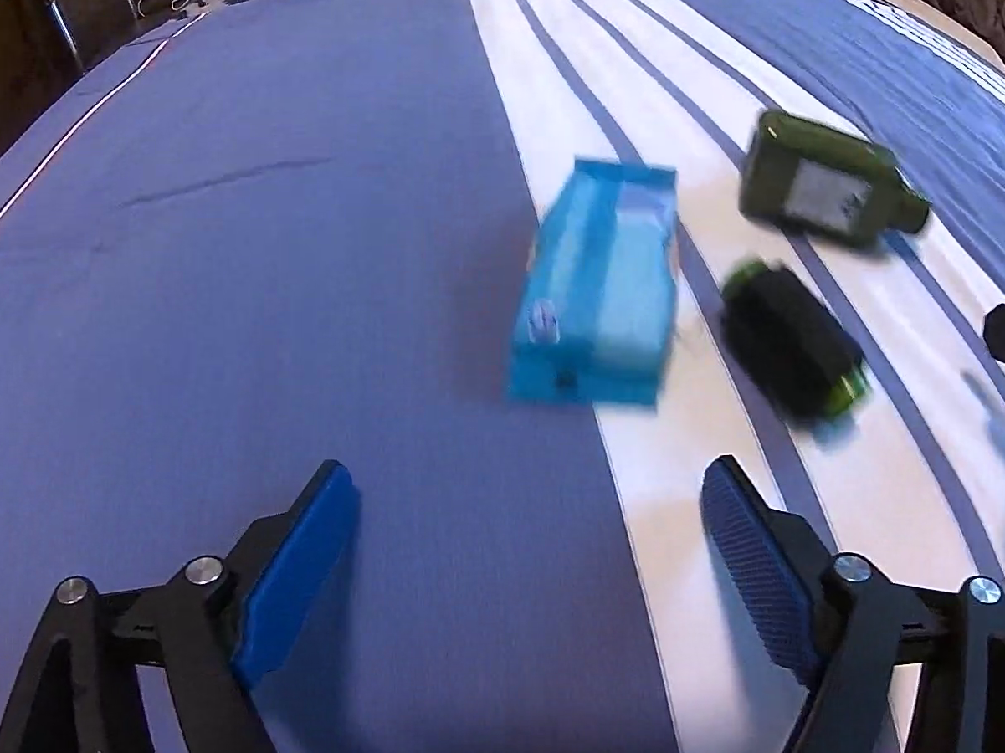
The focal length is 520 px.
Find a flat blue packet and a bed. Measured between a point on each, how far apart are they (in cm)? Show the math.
Flat blue packet: at (599, 286), depth ~ 14.0 cm
Bed: at (213, 290), depth ~ 16.6 cm
Offset across the image ~ 13.7 cm
Depth offset = 16.6 - 14.0 = 2.6 cm
Total distance = sqrt(offset across the image**2 + depth offset**2) = sqrt(13.7**2 + 2.6**2) = 13.9 cm
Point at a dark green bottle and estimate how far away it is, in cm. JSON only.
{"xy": [823, 181], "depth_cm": 16.5}
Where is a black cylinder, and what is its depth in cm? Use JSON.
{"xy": [792, 345], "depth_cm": 12.6}
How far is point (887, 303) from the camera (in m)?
0.159
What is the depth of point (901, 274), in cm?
16.9
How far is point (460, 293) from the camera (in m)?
0.163
